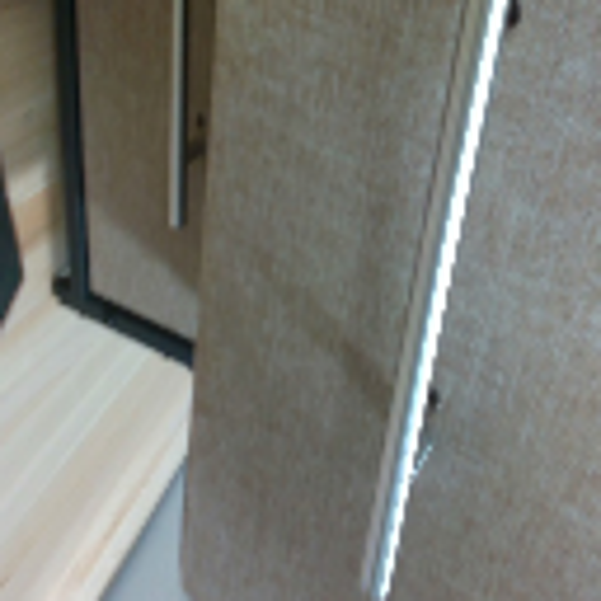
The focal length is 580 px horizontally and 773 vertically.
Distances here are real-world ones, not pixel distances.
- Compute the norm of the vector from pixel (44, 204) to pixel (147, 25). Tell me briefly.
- Best guess: 15.3 cm.
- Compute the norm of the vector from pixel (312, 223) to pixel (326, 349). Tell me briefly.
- Best guess: 3.9 cm.
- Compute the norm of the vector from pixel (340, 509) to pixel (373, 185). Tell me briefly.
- Best guess: 10.8 cm.
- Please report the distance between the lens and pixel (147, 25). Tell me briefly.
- The depth is 43.1 cm.
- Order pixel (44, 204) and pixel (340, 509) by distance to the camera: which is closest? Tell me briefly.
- The closer one is pixel (340, 509).
